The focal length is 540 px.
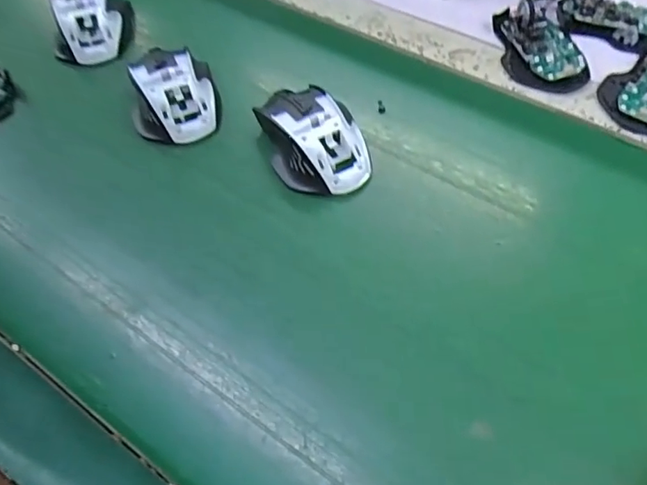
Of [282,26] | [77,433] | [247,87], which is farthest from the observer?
[282,26]

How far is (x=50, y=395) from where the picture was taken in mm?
335

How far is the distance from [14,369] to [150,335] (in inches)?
3.36

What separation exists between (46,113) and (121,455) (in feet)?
1.08

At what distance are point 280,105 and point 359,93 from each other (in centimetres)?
8.6

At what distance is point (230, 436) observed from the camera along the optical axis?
1.027ft

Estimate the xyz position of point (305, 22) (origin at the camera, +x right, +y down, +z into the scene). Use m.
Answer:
(-0.018, -0.222, 0.542)

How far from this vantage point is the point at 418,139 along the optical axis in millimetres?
449

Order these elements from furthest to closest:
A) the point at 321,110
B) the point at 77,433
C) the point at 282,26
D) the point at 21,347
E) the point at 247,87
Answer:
1. the point at 282,26
2. the point at 247,87
3. the point at 321,110
4. the point at 21,347
5. the point at 77,433

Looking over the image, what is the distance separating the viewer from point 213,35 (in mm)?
535

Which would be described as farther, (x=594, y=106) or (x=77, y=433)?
(x=594, y=106)

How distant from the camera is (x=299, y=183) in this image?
0.41 m

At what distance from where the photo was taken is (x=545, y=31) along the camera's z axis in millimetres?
496

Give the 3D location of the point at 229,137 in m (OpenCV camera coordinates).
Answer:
(-0.080, -0.090, 0.459)

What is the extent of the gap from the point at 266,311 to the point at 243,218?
8.5 cm

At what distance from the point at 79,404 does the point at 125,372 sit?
0.109ft

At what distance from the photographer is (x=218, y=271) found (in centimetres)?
38.7

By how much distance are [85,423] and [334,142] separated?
256 millimetres

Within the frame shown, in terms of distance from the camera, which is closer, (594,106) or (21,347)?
(21,347)

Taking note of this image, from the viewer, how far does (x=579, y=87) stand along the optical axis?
1.525 feet

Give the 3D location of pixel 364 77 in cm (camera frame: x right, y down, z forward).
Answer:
(3.8, -15.1, 49.1)

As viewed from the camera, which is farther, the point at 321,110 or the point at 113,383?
the point at 321,110

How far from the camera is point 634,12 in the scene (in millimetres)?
516
